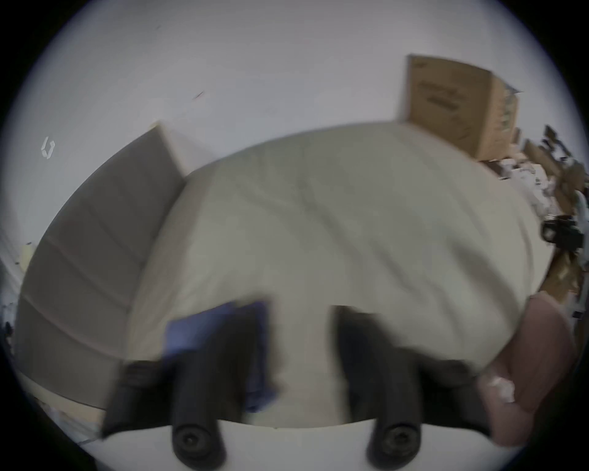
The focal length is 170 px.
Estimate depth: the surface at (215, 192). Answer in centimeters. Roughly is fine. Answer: 63 centimeters
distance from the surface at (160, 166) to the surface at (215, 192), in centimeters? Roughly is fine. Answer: 42 centimeters
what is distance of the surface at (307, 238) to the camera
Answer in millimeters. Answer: 396 millimeters
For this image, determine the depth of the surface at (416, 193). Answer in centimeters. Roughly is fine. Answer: 43 centimeters
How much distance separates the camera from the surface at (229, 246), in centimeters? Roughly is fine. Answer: 42 centimeters
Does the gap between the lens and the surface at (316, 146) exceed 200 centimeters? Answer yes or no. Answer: No
